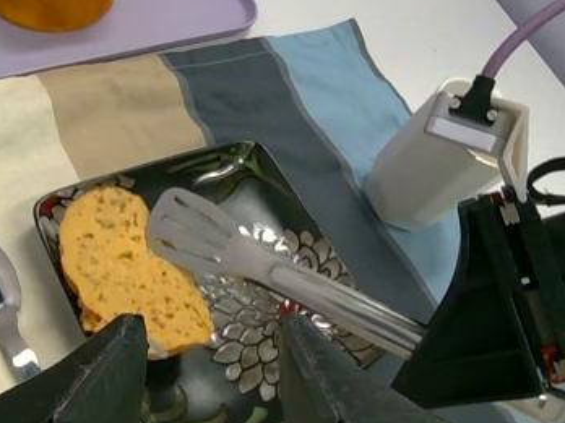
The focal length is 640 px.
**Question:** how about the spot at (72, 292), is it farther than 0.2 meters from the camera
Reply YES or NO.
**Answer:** YES.

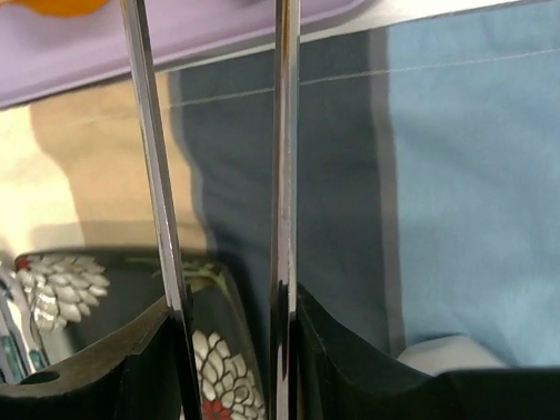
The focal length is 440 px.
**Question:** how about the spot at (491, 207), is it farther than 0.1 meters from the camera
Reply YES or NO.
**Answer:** YES.

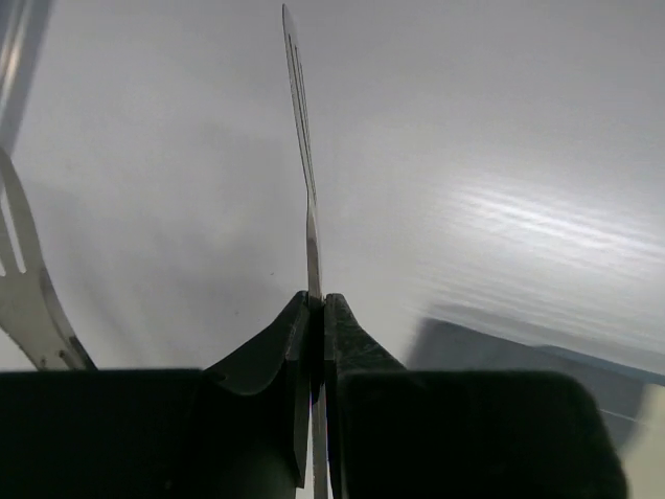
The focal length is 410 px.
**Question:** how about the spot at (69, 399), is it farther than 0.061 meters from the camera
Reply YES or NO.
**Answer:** NO.

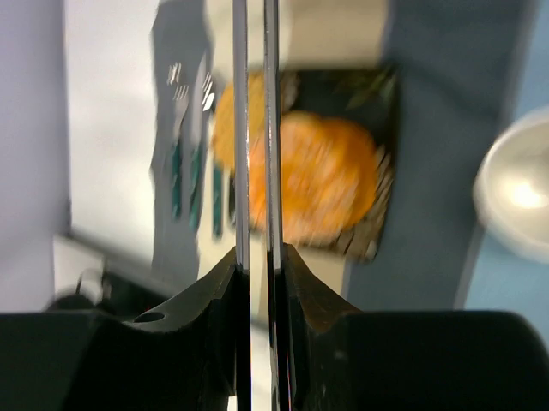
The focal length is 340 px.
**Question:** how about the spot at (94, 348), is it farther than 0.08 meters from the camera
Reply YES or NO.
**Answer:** NO.

